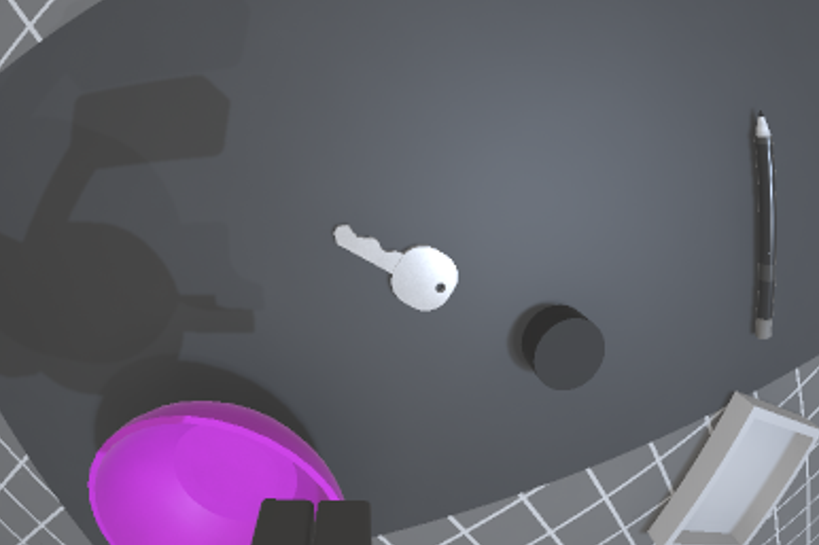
Query: Please give the three-axis offset from the jaws to the key. I need it in inches.
Result: Right 1.0 inches, up 1.0 inches, forward 4.0 inches
Query: After a 6.8 inches push forward along its pointing axis, is the end effector still shy of the tray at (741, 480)? True or false?
Result: False
Query: Give the horizontal offset in the image from the fingertips to the tray. I need it in inches.
Result: Right 9.5 inches
Query: Estimate the sideways and vertical offset of the pen from the gripper's line of sight. I need it in inches.
Result: Right 7.7 inches, up 2.0 inches
Query: what in-plane offset gets the end effector aligned with the surface at (730, 51) in the wrist cam view
I need it in inches.
Result: Right 6.7 inches, up 5.1 inches
Query: can u tell if the bowl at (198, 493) is left or right of gripper
Result: Left
Query: What's the left-right separation from the fingertips to the cap? I need it in inches.
Result: Right 3.4 inches
